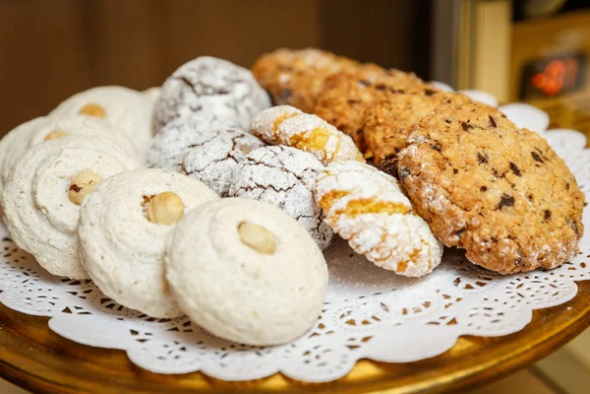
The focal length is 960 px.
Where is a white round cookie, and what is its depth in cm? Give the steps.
Pixel: (246, 271)
Endpoints: (173, 233), (319, 312)
Apparent size = √((319 − 173)² + (312 − 233)²) = 166 px
Physical size ≈ 6.0 cm
Distance = focal length × physical size ÷ apparent size = 960 × 6.0 ÷ 166 = 34.7 cm
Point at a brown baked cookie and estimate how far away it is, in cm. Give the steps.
Pixel: (492, 188)
Endpoints: (413, 127), (574, 251)
Apparent size = √((574 − 413)² + (251 − 127)²) = 203 px
Physical size ≈ 8.3 cm
Distance = focal length × physical size ÷ apparent size = 960 × 8.3 ÷ 203 = 39.3 cm
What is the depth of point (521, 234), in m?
0.38
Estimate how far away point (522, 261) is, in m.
0.38
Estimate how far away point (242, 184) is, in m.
0.40
